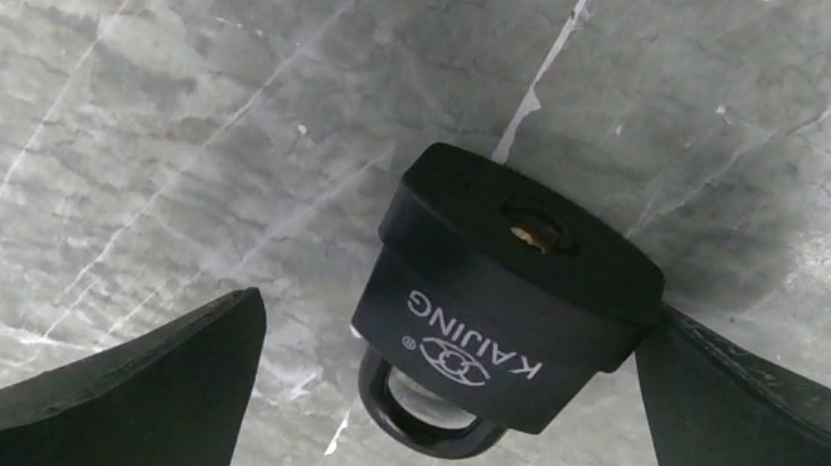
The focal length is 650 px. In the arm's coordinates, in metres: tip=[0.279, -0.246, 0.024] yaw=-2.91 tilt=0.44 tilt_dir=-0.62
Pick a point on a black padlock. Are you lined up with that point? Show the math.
Black padlock: at (510, 305)
Spot straight below the gripper: (448, 311)
Error right in the picture ≈ 0.019 m
Error up in the picture ≈ 0.021 m
Picture right, in the arm's axes = (cos(yaw), sin(yaw)) = (cos(-2.91), sin(-2.91)) = (-0.973, -0.230)
Picture up, in the arm's axes = (-sin(yaw), cos(yaw)) = (0.230, -0.973)
Move = error right * picture right + error up * picture up = 0.019 * (-0.973, -0.230) + 0.021 * (0.230, -0.973) = (-0.014, -0.025) m
Target = tip + move = (0.279, -0.246) + (-0.014, -0.025) = (0.265, -0.271) m
Length of the move = sqrt((-0.014)^2 + (-0.025)^2) = 0.029 m
Lined up (within 0.02 m)? 0.029 >= 0.02, so no
